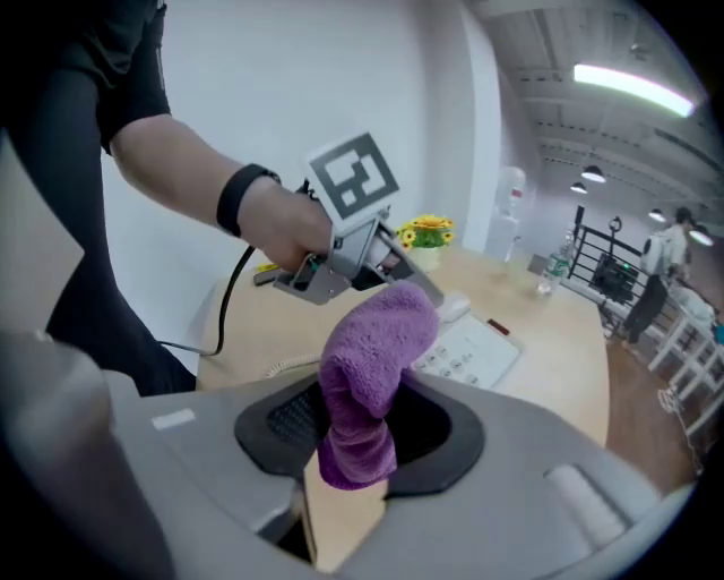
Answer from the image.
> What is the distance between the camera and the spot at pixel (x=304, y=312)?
38.1cm, roughly.
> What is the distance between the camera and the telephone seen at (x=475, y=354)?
20.3cm, roughly.
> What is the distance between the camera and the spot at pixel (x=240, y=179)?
11.8cm, roughly.
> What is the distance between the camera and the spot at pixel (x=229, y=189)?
11.6cm, roughly.
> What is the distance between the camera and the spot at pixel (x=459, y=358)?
20.5cm, roughly.
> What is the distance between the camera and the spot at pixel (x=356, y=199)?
11.6cm, roughly.
